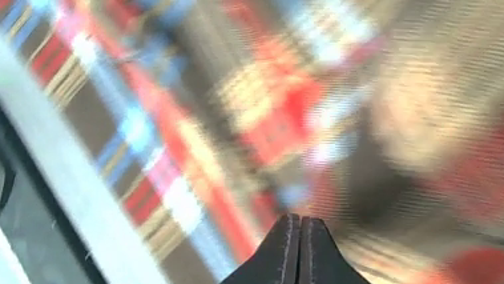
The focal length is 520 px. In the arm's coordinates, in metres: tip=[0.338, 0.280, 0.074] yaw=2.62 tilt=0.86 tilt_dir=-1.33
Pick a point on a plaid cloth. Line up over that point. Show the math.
Plaid cloth: at (337, 32)
Going straight down, the gripper lands at: (378, 190)
Gap right in the image ≈ -0.020 m
Gap up in the image ≈ 0.052 m
Image right, in the arm's axes = (cos(yaw), sin(yaw)) = (cos(2.62), sin(2.62)) = (-0.867, 0.498)
Image up, in the arm's axes = (-sin(yaw), cos(yaw)) = (-0.498, -0.867)
Move = gap right × image right + gap up × image up = -0.020 × (-0.867, 0.498) + 0.052 × (-0.498, -0.867) = (-0.009, -0.055) m
Target = tip + move = (0.338, 0.280) + (-0.009, -0.055) = (0.329, 0.225) m
Length of the move = √((-0.009)² + (-0.055)²) = 0.056 m
Lined up before moving (within 0.02 m)? 0.056 ≥ 0.02, so no
